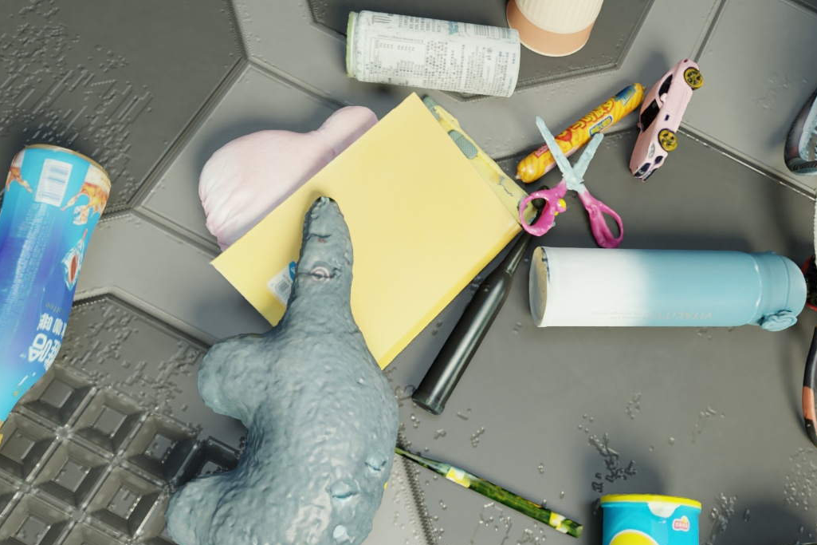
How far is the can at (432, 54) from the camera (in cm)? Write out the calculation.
Edges: (346, 44), (519, 65)
True size across the line of sight ~ 15.2 cm
Size in the image = sqrt((519 - 346)**2 + (65 - 44)**2) = 174 px
Focal length ~ 730 px
Depth = focal length * true size / size in the image = 730 * 15.2 / 174 = 63.8 cm
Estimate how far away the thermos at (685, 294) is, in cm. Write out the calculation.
Edges: (528, 286), (807, 293)
True size across the line of sight ~ 22.6 cm
Size in the image = sqrt((807 - 528)**2 + (293 - 286)**2) = 279 px
Depth = focal length * true size / size in the image = 730 * 22.6 / 279 = 59.1 cm
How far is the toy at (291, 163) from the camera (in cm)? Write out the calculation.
Edges: (211, 234), (364, 106)
True size across the line of sight ~ 15.7 cm
Size in the image = sqrt((364 - 211)**2 + (234 - 106)**2) = 199 px
Depth = focal length * true size / size in the image = 730 * 15.7 / 199 = 57.6 cm
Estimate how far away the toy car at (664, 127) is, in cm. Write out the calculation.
Edges: (686, 59), (637, 178)
True size across the line of sight ~ 11.5 cm
Size in the image = sqrt((686 - 637)**2 + (178 - 59)**2) = 129 px
Depth = focal length * true size / size in the image = 730 * 11.5 / 129 = 65.1 cm
